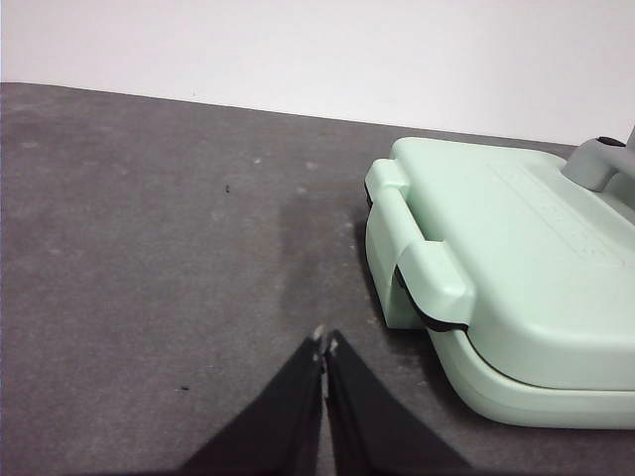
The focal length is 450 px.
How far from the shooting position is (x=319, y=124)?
26.40 inches

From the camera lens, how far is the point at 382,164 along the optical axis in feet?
1.181

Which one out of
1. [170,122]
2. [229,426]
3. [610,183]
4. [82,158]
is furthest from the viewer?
[170,122]

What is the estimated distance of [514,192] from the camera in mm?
324

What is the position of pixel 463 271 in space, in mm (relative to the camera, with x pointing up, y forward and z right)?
(-17, 241, 74)

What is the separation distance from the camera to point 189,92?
65.8 cm

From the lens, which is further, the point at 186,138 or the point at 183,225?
the point at 186,138

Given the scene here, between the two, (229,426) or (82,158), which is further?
(82,158)

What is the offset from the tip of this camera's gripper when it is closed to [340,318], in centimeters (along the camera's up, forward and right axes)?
(-2.7, 19.2, 1.0)

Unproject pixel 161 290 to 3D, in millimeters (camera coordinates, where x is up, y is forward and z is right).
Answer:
(-36, 311, -113)

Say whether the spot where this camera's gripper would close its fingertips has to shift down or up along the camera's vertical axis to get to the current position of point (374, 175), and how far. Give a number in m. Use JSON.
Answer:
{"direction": "up", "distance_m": 0.080}

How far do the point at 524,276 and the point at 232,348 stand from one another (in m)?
0.172

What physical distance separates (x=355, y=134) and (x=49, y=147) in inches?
15.12

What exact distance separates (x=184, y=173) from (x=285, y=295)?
0.699ft

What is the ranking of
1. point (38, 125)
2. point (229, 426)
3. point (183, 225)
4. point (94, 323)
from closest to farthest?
1. point (229, 426)
2. point (94, 323)
3. point (183, 225)
4. point (38, 125)

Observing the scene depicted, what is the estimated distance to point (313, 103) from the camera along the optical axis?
0.693 metres

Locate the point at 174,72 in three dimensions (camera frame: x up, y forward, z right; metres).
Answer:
(0.235, 0.642, -0.214)

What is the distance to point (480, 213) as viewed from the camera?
288mm

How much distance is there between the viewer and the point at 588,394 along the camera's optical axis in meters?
0.216

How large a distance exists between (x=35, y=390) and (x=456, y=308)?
22.0 centimetres

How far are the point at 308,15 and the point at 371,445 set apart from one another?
65.3cm

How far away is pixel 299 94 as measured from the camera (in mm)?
683

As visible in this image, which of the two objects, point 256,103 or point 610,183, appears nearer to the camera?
point 610,183

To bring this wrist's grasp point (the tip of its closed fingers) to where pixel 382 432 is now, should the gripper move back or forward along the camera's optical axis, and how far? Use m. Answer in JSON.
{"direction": "back", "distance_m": 0.049}

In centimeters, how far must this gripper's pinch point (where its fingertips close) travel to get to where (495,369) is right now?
13.0

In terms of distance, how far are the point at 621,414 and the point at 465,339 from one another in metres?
0.086

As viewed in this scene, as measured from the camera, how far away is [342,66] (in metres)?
0.669
